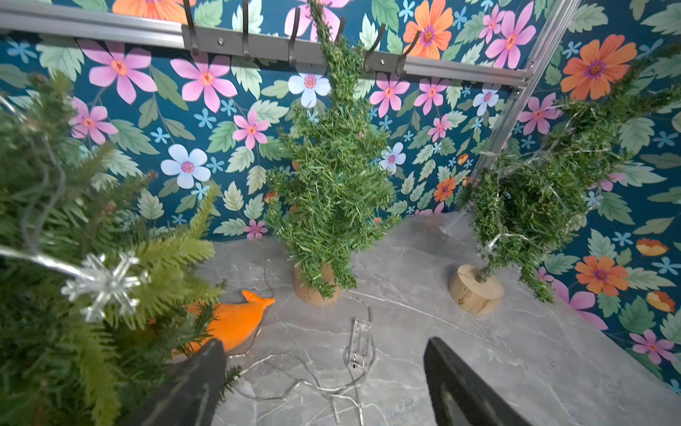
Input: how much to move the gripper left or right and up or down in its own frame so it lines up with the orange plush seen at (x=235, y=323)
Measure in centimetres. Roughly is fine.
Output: left: 15 centimetres, down: 23 centimetres
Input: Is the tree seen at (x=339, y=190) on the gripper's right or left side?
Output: right
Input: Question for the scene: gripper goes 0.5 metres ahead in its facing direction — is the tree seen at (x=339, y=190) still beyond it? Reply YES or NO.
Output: NO
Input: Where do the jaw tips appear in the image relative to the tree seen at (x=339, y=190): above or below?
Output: below
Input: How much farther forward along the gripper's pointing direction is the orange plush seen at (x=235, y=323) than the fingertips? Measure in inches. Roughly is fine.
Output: 8 inches
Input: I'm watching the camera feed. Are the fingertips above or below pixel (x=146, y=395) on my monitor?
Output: above
